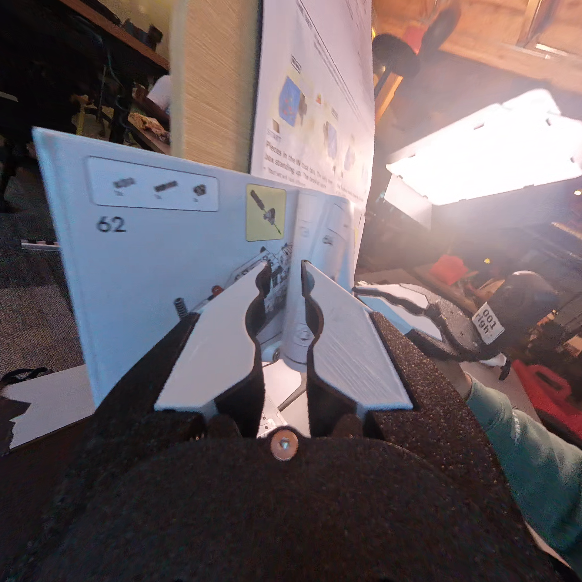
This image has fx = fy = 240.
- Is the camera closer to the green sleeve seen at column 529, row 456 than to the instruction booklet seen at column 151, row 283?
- no
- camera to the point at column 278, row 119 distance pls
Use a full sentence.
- From the look of it, the point at column 278, row 119 is 15.8 centimetres from the camera.
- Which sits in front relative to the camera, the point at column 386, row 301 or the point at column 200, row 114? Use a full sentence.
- Comparing how far the point at column 386, row 301 and the point at column 200, row 114 are from the camera, the nearer is the point at column 200, row 114.
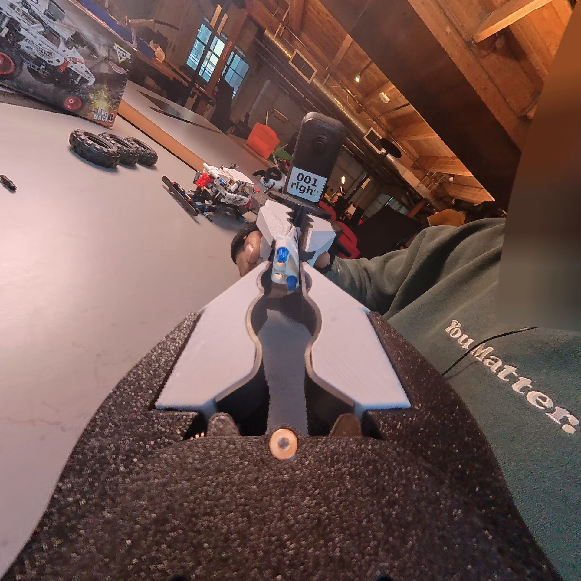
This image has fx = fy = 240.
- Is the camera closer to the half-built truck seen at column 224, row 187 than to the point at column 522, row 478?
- no
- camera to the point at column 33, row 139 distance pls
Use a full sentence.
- From the look of it, the point at column 33, row 139 is 29.6 centimetres from the camera.
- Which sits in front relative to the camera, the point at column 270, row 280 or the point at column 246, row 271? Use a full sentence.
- Comparing how far the point at column 270, row 280 and the point at column 246, row 271 are from the camera, the nearer is the point at column 270, row 280.
